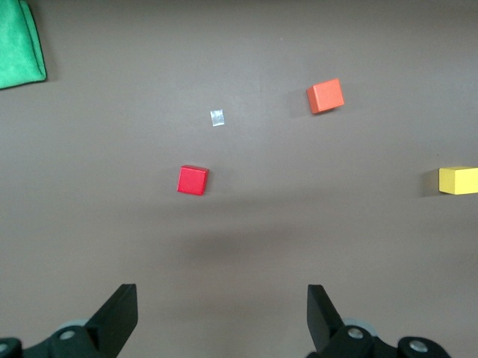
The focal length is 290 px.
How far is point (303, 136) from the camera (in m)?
0.588
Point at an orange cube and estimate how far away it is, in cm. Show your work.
Position in the image: (326, 95)
Edges: (308, 101), (341, 91)
Size in the image = √((341 - 308)² + (101 - 91)²) = 34 px
Actual size ≈ 6.4 cm
Distance = focal length × actual size / size in the image = 290 × 6.4 / 34 = 54.6 cm
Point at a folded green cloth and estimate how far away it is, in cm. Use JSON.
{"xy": [19, 44], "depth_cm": 53.2}
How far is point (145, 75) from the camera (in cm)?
56.5
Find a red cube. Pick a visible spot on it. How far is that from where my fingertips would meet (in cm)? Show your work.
Where the fingertips would meet: at (223, 291), depth ≈ 16.4 cm
Red cube: at (193, 180), depth ≈ 54.3 cm
Ahead = object depth - fingertip depth = 54.3 - 16.4 = 37.9 cm
Right of the fingertips ≈ -8.0 cm
Down from the fingertips ≈ -6.5 cm
Total distance = √(ahead² + right² + down²) = √(37.9² + (-8.0)² + (-6.5)²) = 39.3 cm
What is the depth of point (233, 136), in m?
0.585
